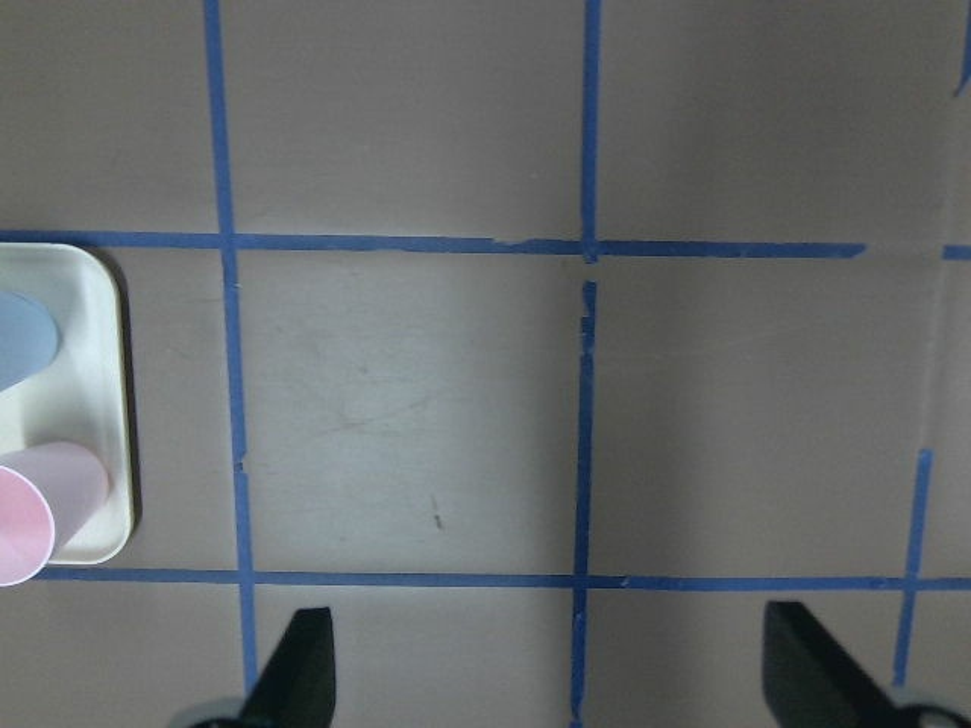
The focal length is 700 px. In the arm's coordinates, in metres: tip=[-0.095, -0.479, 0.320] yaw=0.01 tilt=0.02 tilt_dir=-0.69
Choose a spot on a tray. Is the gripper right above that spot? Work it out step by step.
Tray: at (76, 402)
Spot straight below the gripper: (502, 389)
Offset right in the picture: about -0.293 m
Offset up in the picture: about -0.002 m
Picture right, in the arm's axes = (cos(yaw), sin(yaw)) = (cos(0.01), sin(0.01)) = (1.000, 0.010)
Picture up, in the arm's axes = (-sin(yaw), cos(yaw)) = (-0.010, 1.000)
Move = offset right * picture right + offset up * picture up = -0.293 * (1.000, 0.010) + (-0.002) * (-0.010, 1.000) = (-0.293, -0.005) m
New position = tip + move = (-0.095, -0.479) + (-0.293, -0.005) = (-0.388, -0.484) m
Length of the move = sqrt((-0.293)^2 + (-0.005)^2) = 0.293 m
Lined up (within 0.02 m)? 0.293 >= 0.02, so no
